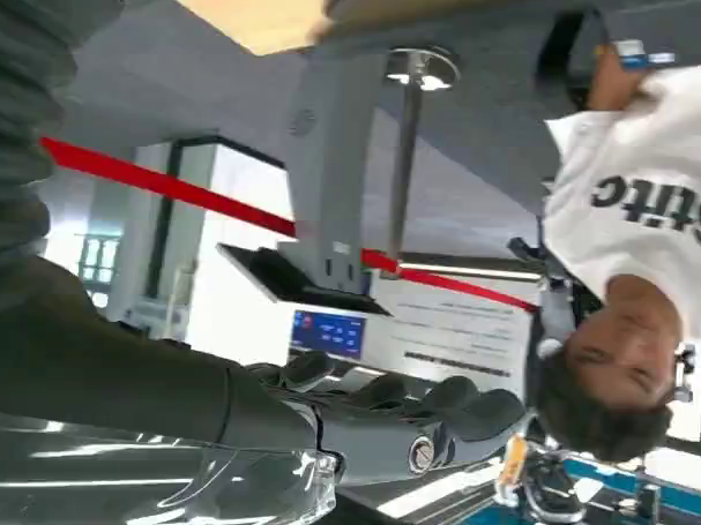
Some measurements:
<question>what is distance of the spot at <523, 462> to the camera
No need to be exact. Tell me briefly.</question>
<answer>Measured from the camera, the spot at <523, 462> is 1.9 m away.</answer>
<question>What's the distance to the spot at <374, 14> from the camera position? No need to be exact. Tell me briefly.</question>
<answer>The spot at <374, 14> is at a depth of 0.4 m.</answer>
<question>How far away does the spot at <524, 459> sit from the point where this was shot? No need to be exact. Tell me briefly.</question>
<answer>The depth of the spot at <524, 459> is 1.9 m.</answer>
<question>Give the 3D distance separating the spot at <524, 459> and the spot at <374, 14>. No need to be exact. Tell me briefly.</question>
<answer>The distance from the spot at <524, 459> to the spot at <374, 14> is 1.9 m.</answer>
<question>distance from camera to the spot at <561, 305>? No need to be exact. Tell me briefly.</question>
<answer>The spot at <561, 305> lies at roughly 1.7 m from the camera.</answer>
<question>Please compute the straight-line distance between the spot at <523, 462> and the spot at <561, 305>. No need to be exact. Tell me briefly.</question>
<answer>The spot at <523, 462> and the spot at <561, 305> sit about 0.7 m from each other.</answer>
